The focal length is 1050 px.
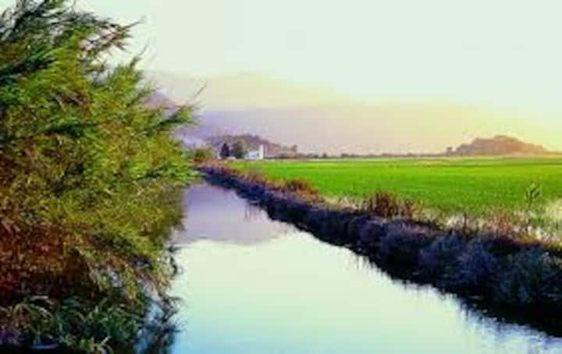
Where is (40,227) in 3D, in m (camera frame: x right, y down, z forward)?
(-4.36, 0.91, 19.02)

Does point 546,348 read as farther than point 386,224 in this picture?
No

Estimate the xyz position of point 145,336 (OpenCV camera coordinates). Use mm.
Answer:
(-2765, 3259, 21391)

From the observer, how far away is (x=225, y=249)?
41.0 m

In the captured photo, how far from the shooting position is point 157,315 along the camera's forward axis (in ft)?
77.5

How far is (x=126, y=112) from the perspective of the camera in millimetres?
21281

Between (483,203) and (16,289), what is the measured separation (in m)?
34.0

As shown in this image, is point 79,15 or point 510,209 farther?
point 510,209

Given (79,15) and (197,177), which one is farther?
(197,177)

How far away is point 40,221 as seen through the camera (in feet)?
61.1

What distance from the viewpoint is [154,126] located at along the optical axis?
85.9 feet

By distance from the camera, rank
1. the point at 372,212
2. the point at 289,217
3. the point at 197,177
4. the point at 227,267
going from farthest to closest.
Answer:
the point at 289,217 > the point at 372,212 > the point at 227,267 > the point at 197,177

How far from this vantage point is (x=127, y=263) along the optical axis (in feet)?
66.8

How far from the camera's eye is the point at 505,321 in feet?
77.1

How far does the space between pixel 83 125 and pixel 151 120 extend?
8.27 metres

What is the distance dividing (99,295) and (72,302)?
10.5 feet

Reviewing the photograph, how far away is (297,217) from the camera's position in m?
54.2

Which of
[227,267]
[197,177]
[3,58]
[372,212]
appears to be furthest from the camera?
[372,212]

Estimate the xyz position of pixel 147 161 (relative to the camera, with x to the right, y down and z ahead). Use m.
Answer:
(-3.03, -0.36, 23.73)

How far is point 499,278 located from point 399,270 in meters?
6.17

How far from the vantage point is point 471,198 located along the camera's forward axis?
55375mm

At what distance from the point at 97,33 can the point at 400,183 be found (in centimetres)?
5905

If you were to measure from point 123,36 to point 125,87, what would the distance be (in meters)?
1.46
